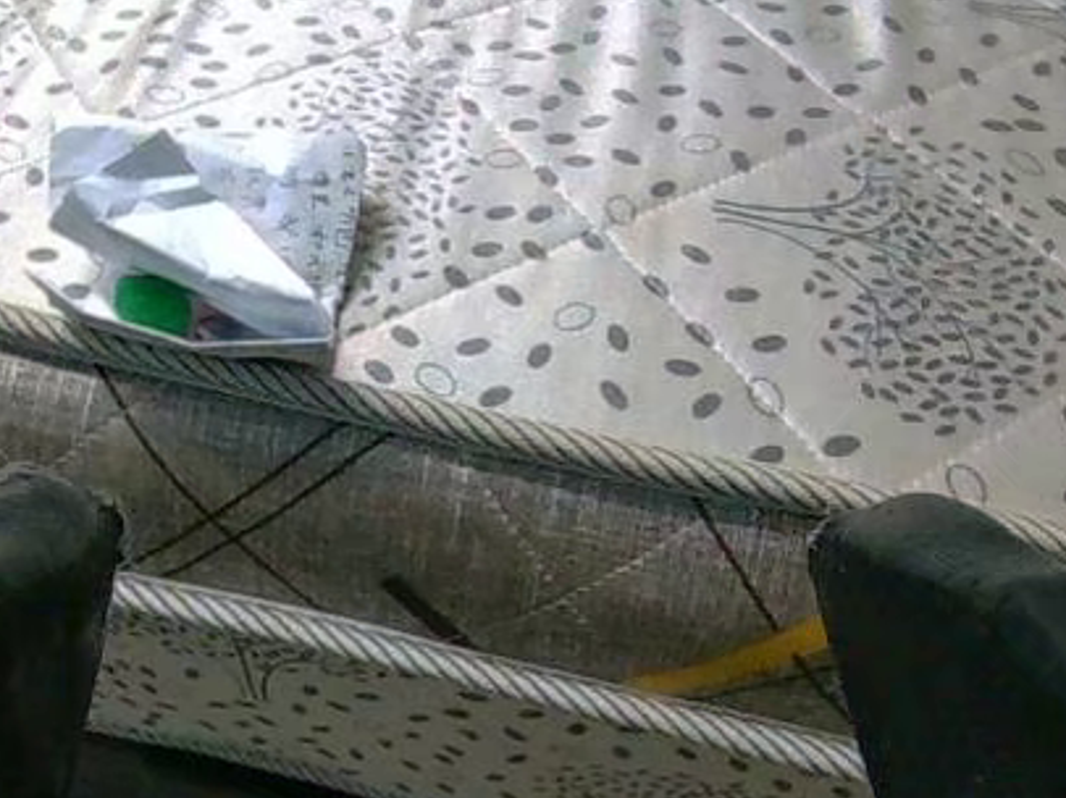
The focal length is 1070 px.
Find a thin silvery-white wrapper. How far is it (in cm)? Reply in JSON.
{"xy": [195, 213], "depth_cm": 23.9}
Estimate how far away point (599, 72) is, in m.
0.331
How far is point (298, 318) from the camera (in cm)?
24.2
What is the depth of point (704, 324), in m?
0.272
